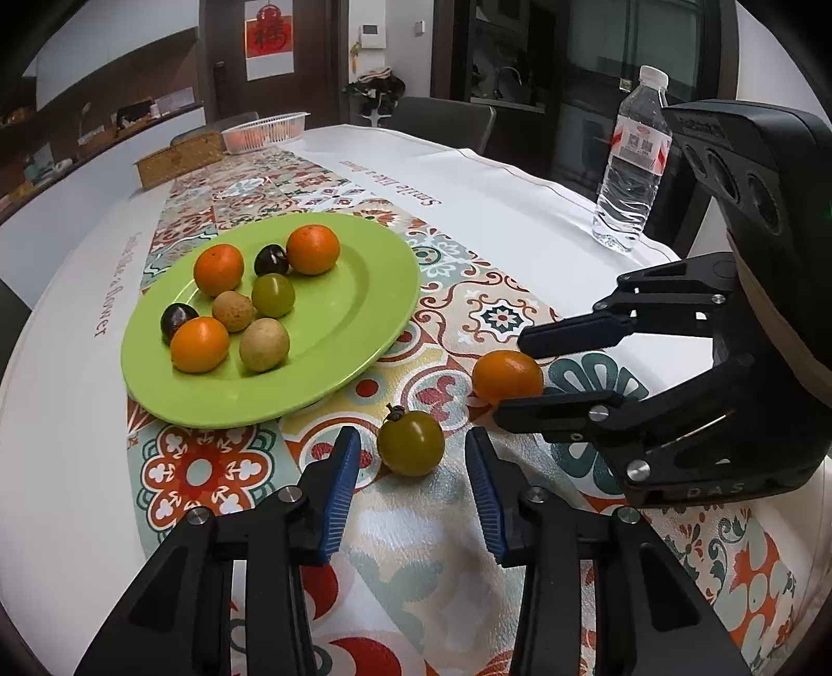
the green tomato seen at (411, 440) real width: 2.7 cm.
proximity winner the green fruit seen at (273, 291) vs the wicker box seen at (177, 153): The green fruit.
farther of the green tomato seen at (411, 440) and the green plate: The green plate.
